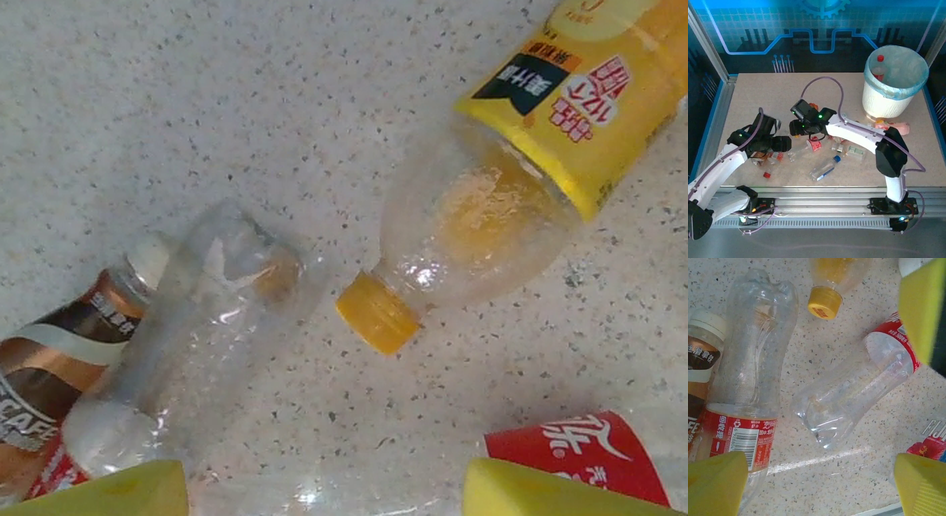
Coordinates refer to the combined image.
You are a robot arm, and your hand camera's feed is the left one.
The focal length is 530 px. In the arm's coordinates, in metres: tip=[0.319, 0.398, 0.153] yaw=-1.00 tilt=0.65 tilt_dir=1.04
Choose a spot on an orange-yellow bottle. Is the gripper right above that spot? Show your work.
Orange-yellow bottle: pixel (556, 125)
Going straight down, the gripper lands at: (427, 405)
Error right in the image ≈ 0.049 m
Error up in the image ≈ 0.090 m
Image right, in the arm's axes = (cos(yaw), sin(yaw)) = (cos(-1.00), sin(-1.00)) = (0.540, -0.841)
Image up, in the arm's axes = (-sin(yaw), cos(yaw)) = (0.841, 0.540)
Move = error right × image right + error up × image up = 0.049 × (0.540, -0.841) + 0.090 × (0.841, 0.540) = (0.102, 0.007) m
Goal = tip + move = (0.319, 0.398) + (0.102, 0.007) = (0.421, 0.405) m
Length of the move = √(0.102² + 0.007²) = 0.102 m
Lined up (within 0.02 m)? 0.102 ≥ 0.02, so no
